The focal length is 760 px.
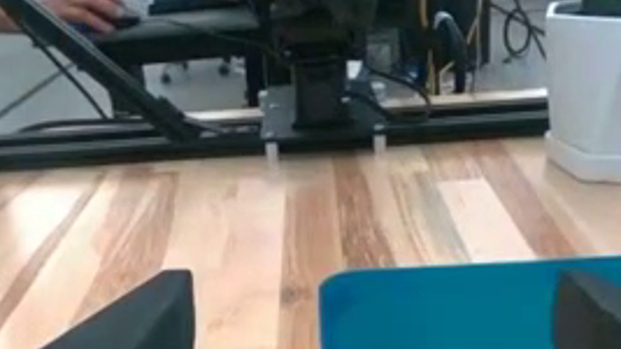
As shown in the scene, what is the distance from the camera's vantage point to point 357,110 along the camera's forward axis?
0.774 meters

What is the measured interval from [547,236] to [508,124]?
23.9 cm

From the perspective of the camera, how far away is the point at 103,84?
2.543ft

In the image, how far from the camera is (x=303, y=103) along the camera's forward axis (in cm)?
74.5

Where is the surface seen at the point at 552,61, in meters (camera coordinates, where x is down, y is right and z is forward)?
(-0.097, 0.207, 0.650)

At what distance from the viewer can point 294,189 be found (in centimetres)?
61.7

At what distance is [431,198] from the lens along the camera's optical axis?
0.588m

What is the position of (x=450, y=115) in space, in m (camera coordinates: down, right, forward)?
(-0.061, 0.142, 0.773)

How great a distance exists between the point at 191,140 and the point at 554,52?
13.74 inches

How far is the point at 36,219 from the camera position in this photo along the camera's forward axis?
0.585 metres

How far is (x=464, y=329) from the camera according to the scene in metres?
0.390

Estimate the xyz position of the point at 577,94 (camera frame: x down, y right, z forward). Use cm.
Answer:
(-6.7, 22.3, 63.2)

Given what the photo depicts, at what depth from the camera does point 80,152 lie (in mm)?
741

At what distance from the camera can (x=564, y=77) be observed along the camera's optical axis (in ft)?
2.105

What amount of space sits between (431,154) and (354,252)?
0.207 metres

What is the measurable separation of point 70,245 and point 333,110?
299 millimetres

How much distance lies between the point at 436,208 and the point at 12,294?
1.006 ft

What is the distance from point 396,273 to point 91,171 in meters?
0.391
